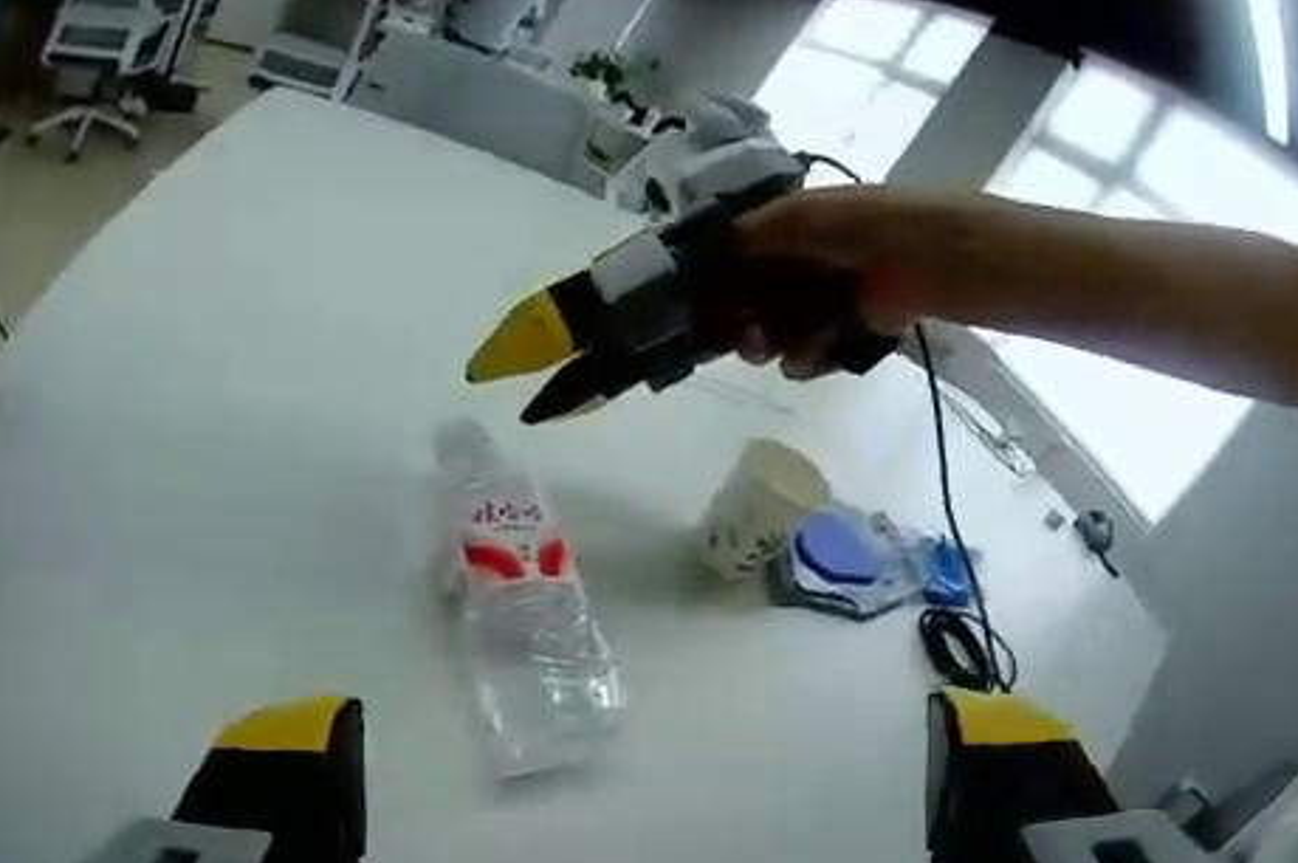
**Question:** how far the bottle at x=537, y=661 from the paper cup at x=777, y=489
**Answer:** around 0.188 m

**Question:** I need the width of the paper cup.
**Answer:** around 0.053 m

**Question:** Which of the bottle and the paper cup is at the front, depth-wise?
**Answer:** the bottle

